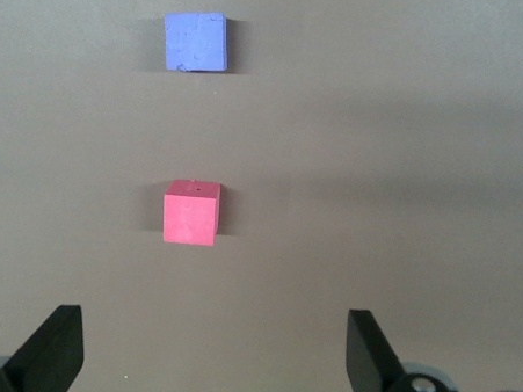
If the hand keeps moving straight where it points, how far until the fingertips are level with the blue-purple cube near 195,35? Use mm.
approx. 325mm
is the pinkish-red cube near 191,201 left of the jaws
yes
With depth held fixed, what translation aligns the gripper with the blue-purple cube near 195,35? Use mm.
left by 41mm and up by 171mm
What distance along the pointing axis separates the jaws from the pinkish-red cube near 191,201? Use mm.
approx. 354mm
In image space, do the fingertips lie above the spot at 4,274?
no
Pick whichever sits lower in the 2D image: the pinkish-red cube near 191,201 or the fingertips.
the fingertips
